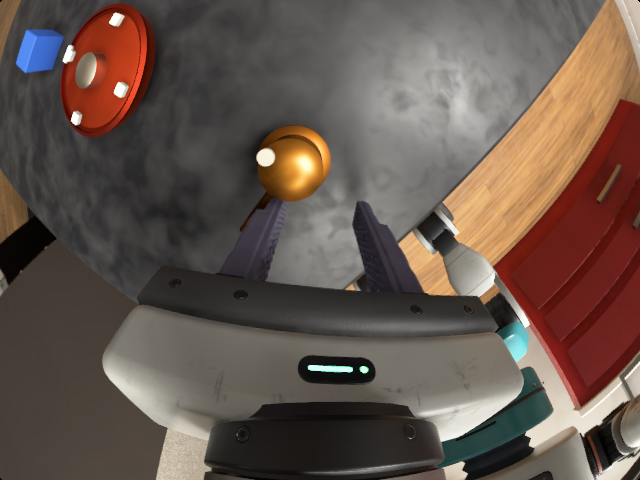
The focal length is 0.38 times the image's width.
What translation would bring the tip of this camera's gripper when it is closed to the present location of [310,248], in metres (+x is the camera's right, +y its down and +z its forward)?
(-0.011, 0.036, 0.053)

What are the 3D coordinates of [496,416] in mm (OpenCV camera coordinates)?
(301, 301, 250)

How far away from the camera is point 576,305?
68.5 centimetres

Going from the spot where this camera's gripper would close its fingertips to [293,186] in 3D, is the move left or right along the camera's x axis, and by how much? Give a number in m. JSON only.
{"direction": "left", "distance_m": 0.019}

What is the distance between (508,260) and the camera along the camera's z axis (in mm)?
1226

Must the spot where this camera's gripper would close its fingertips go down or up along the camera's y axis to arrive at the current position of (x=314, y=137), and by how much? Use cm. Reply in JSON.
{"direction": "up", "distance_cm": 5.5}

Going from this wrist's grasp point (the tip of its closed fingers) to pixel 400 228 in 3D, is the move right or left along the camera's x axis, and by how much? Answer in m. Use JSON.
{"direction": "right", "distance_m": 0.086}

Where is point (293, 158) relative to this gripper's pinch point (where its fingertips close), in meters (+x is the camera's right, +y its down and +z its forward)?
(-0.018, -0.028, -0.052)

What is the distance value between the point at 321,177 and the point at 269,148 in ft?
0.14

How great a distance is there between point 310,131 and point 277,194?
0.194ft

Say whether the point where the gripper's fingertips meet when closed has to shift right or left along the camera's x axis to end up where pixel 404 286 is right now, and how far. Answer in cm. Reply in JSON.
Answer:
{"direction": "right", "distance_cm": 3.8}

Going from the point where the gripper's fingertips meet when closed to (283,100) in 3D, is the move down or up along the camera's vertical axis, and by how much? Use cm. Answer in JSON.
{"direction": "up", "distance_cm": 9.2}

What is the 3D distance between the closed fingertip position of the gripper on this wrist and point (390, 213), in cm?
7.9

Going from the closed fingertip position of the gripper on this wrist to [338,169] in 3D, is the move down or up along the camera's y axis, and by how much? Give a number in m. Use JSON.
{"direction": "up", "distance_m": 0.038}

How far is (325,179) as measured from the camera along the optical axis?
8.64 inches

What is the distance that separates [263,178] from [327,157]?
0.06 meters

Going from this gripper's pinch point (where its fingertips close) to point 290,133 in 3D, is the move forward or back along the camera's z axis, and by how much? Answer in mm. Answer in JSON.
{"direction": "back", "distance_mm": 30}

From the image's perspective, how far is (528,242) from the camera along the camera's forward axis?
1.14 m

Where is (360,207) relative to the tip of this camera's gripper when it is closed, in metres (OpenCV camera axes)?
(0.032, 0.001, -0.018)

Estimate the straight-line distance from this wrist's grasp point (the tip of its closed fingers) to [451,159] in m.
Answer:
0.14
